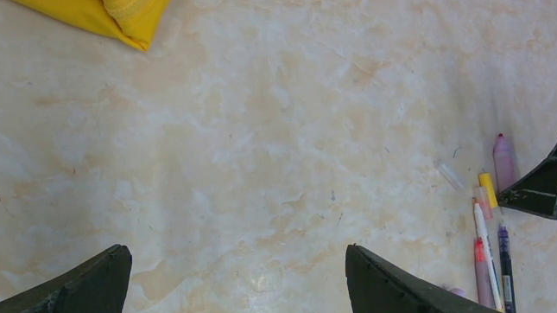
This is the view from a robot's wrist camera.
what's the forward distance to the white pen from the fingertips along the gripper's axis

19.7 centimeters

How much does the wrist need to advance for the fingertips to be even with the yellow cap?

22.7 centimeters

